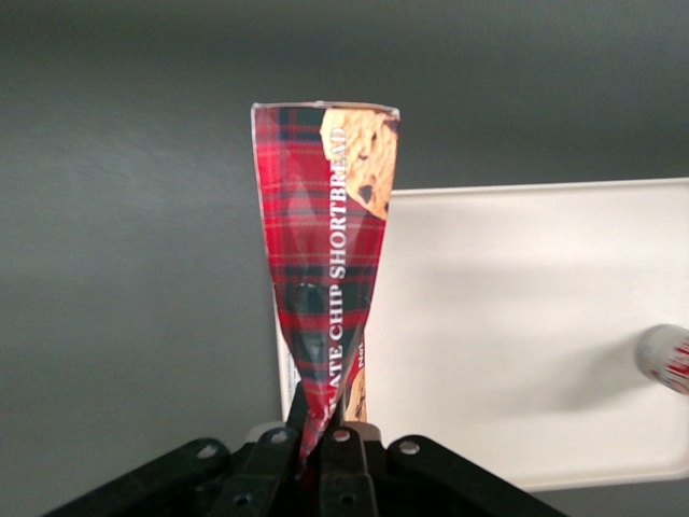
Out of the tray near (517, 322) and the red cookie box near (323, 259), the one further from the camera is the tray.
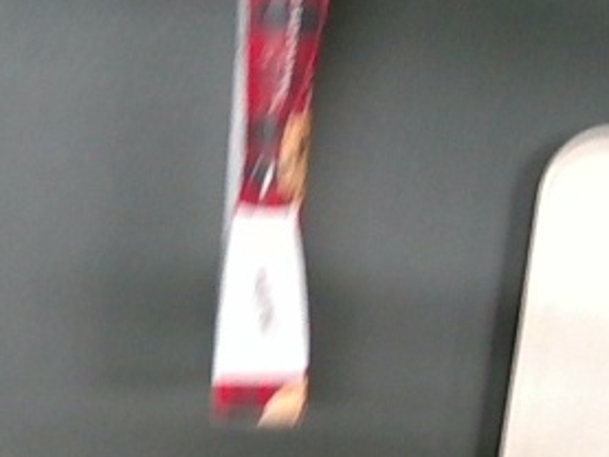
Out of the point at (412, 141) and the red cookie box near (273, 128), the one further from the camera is the point at (412, 141).
